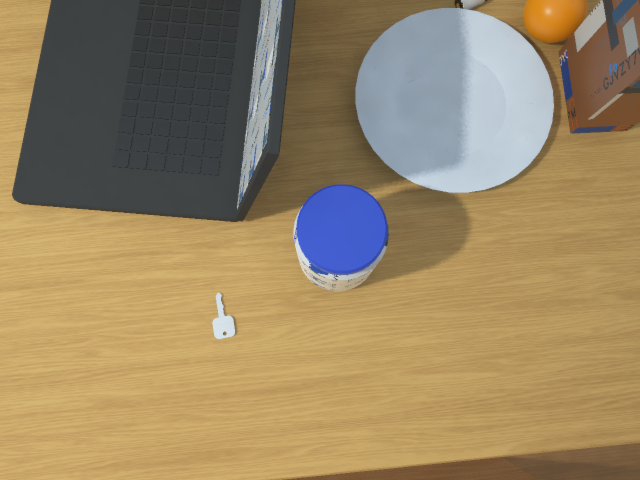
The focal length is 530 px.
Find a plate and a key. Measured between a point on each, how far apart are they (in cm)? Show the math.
Plate: pixel (454, 100), depth ~ 57.5 cm
Key: pixel (223, 322), depth ~ 53.1 cm
Offset across the image ~ 33.7 cm
Depth offset = 57.5 - 53.1 = 4.4 cm
Total distance = sqrt(offset across the image**2 + depth offset**2) = sqrt(33.7**2 + 4.4**2) = 34.0 cm
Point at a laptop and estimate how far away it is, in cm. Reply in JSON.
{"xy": [157, 106], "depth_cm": 56.5}
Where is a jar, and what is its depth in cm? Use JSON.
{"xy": [340, 236], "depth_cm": 42.3}
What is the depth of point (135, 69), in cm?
57.2
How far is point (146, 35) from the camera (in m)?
0.580
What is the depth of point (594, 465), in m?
1.331
